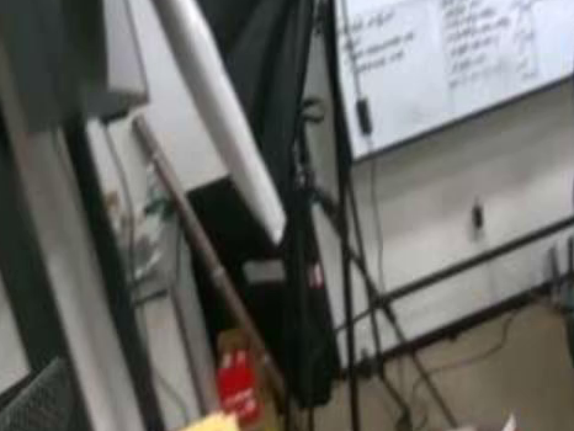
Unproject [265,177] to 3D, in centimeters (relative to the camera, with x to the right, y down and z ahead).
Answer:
(-3.9, -4.7, 104.5)

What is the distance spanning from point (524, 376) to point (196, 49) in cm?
187.2

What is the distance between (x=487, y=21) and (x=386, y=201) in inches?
26.25

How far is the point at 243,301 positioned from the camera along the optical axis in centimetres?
262.3

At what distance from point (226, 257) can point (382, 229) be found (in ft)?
2.295

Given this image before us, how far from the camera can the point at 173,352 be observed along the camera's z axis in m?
1.641

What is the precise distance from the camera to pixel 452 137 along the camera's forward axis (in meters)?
2.672

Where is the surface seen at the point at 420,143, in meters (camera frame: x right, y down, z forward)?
(0.571, -0.227, 2.656)

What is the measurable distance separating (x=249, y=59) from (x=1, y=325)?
0.539 meters

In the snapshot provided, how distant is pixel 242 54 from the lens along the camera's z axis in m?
1.054

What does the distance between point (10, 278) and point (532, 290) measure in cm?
266.3

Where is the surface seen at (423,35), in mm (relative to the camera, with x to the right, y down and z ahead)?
(519, -515, 2402)

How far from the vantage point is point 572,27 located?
250.4 cm

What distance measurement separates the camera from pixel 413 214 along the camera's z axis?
2.712m

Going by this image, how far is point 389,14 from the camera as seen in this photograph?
237.1 centimetres

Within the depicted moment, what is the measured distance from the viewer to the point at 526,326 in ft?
8.819

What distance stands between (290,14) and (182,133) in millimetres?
1570

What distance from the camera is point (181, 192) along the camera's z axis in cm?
249.8
